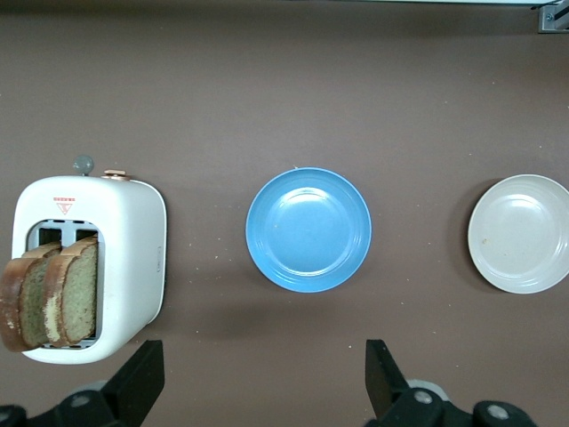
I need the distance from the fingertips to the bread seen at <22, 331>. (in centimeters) Around 31.2 cm.
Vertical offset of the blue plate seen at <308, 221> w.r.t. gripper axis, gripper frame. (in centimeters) 1.9 cm up.
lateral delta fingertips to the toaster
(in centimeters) 24.6 cm left.
